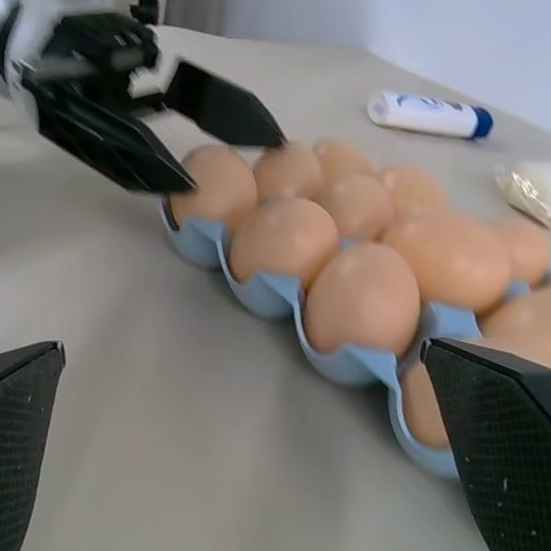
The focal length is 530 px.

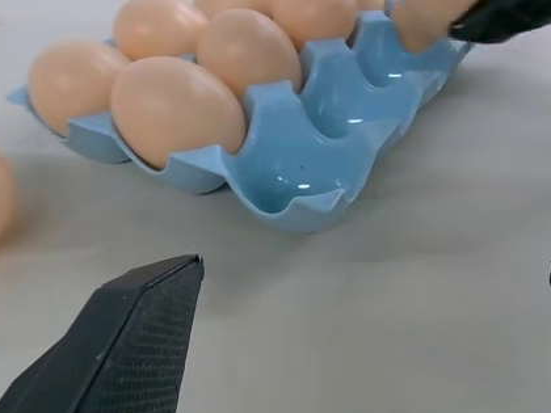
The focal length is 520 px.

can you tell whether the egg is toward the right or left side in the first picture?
right

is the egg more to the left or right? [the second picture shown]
left

